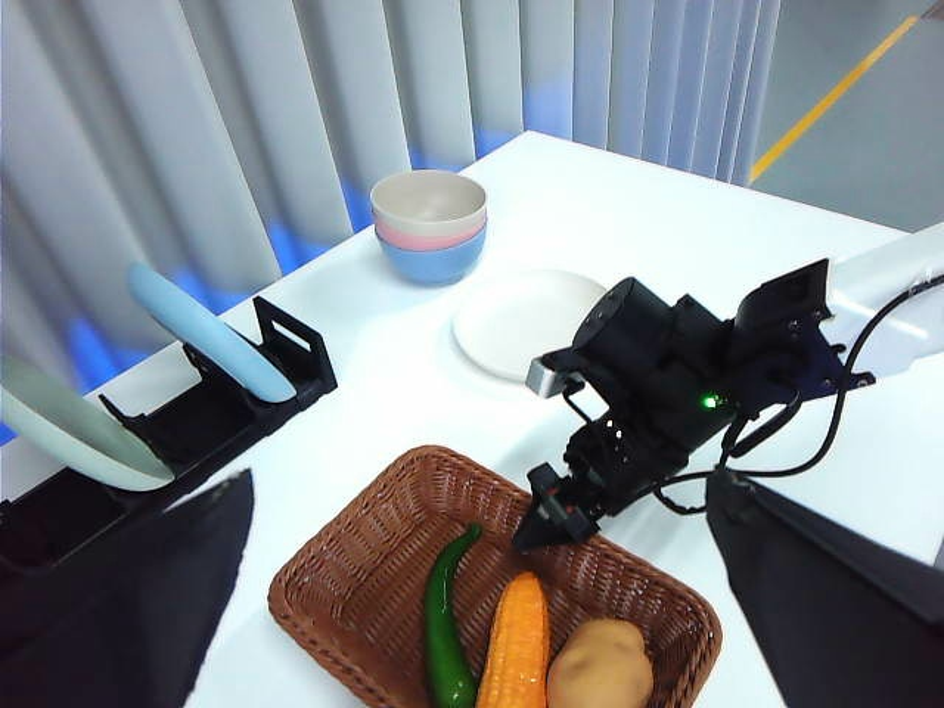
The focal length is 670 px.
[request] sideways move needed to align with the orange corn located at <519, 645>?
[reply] Measured left/right from the fingertips, the orange corn located at <519, 645> sits 2.6 cm right.
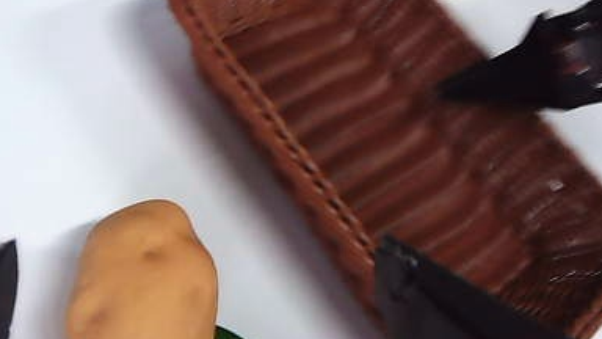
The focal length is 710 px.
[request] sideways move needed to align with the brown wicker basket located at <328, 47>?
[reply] Measured left/right from the fingertips, the brown wicker basket located at <328, 47> sits 9.3 cm right.
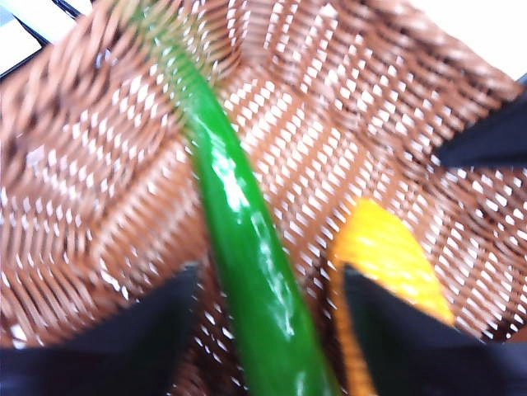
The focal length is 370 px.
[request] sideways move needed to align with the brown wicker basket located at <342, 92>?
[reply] Measured left/right from the fingertips, the brown wicker basket located at <342, 92> sits 4.3 cm right.
